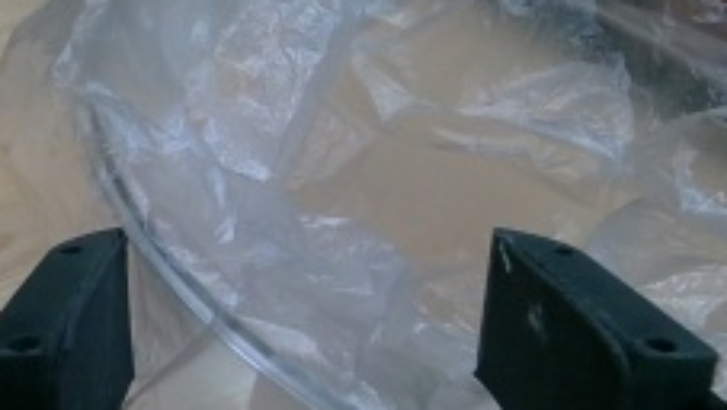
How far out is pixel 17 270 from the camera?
0.26 meters

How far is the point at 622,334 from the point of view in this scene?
7.7 centimetres

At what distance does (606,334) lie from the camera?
7.8 centimetres

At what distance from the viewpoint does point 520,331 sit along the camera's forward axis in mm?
95

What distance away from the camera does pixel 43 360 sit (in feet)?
0.20

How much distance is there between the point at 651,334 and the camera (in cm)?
7.7

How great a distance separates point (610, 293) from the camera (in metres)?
0.09
